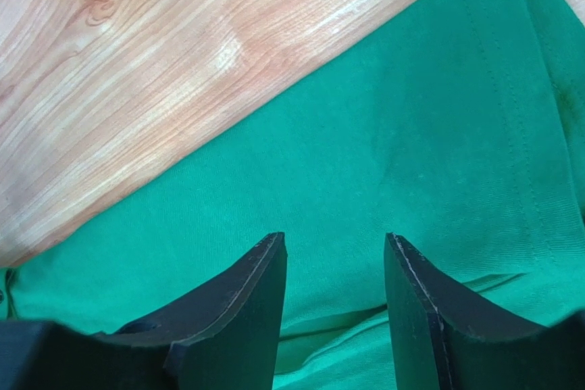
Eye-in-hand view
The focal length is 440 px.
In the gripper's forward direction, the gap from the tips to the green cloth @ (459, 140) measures 0.058 m.
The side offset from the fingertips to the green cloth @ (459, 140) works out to 0.055 m to the right.
